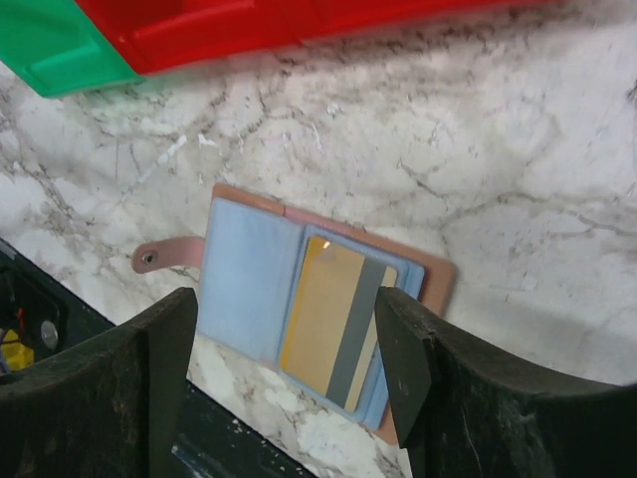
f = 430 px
How far back from the lens is the point at <386, 191> in centimetres?
22.3
Along the camera's depth axis, how much farther is the point at <343, 352> than the point at <516, 257> in centimetres?
3.9
What's the distance from my viewpoint to the point at <471, 200> in centimetres?
20.2
What's the distance from my viewpoint to the point at <478, 287> in centimetres?
20.4
Of the point at <451, 421> and the point at <297, 93>, which lies nearer to the camera?
point at <451, 421>
Q: distance between the point at <386, 191> and the point at <516, 257> in centimetres?
6.9
